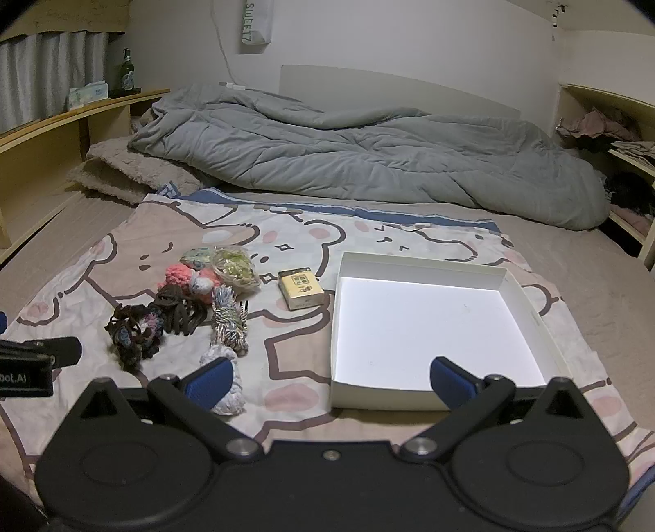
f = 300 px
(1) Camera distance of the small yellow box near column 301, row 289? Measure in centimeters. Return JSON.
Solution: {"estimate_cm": 45.5}
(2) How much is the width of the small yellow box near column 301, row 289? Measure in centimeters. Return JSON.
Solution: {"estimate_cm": 5.8}
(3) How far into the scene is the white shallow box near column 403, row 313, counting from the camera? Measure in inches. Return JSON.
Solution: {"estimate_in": 18.2}
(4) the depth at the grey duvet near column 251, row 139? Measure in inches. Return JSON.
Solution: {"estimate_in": 33.5}
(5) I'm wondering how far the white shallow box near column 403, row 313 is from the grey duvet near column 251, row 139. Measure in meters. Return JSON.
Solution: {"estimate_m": 0.730}
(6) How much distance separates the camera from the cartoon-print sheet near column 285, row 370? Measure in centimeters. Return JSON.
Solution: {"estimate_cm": 35.5}
